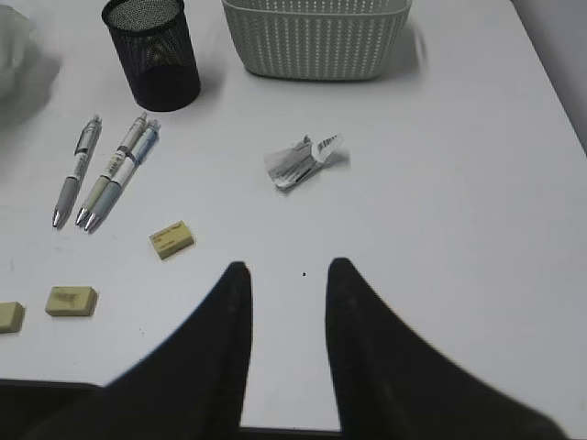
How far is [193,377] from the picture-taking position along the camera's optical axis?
6.9 centimetres

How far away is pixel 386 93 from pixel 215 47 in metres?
0.220

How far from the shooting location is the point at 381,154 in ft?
1.460

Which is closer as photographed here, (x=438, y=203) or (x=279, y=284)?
(x=279, y=284)

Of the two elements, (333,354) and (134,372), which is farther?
(333,354)

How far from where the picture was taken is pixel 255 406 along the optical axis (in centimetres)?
30.9

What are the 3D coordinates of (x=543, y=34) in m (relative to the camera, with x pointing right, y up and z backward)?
(0.302, 0.206, -0.553)

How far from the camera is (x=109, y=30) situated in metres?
0.432

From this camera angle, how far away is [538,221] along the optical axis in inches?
15.47

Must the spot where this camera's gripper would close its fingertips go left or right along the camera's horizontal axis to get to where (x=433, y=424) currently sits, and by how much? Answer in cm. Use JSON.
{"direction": "right", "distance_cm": 1.8}

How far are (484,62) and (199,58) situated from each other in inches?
13.24

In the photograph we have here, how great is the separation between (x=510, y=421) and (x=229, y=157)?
1.338 ft

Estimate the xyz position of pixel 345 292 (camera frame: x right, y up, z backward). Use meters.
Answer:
(0.011, -0.019, -0.098)

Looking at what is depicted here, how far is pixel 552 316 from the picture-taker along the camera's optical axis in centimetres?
34.1

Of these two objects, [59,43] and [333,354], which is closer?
[333,354]

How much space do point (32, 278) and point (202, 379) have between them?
1.193 ft

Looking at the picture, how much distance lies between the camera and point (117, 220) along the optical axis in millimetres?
404

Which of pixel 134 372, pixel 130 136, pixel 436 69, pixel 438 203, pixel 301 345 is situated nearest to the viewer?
pixel 134 372

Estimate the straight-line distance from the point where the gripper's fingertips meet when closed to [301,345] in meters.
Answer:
0.226

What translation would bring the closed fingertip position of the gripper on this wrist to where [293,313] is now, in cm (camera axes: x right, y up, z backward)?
(0.0, -5.9, -22.6)

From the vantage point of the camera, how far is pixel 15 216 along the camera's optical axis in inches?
16.05

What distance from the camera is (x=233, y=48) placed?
0.557 m

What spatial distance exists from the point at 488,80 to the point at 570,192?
0.165 meters

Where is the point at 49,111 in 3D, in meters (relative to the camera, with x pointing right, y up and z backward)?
(-0.265, 0.100, -0.492)

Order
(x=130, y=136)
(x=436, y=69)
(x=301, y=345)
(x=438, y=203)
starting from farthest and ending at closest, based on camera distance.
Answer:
(x=436, y=69) → (x=130, y=136) → (x=438, y=203) → (x=301, y=345)

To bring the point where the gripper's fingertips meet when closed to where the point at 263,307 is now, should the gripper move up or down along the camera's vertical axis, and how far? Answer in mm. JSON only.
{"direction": "down", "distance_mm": 55}

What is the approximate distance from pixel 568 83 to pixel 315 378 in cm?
42.4
